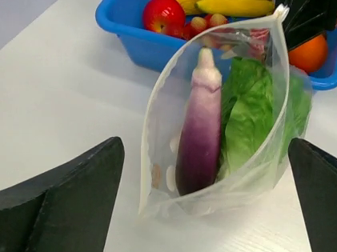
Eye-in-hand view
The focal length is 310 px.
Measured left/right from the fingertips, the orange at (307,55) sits 15.6 cm right.
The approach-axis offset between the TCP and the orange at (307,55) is 31.3 cm.
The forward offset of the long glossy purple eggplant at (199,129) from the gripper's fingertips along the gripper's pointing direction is 9.4 cm.
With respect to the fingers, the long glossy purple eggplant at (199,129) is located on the left.
